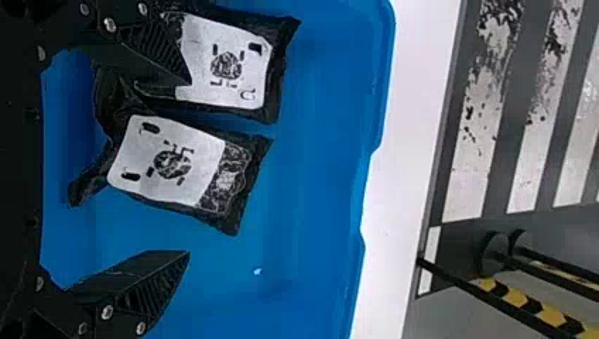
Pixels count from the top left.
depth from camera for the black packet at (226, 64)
218 mm

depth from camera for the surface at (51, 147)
185 mm

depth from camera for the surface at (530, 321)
1210 mm

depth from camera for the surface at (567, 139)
2379 mm

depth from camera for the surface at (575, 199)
2711 mm

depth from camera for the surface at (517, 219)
2234 mm

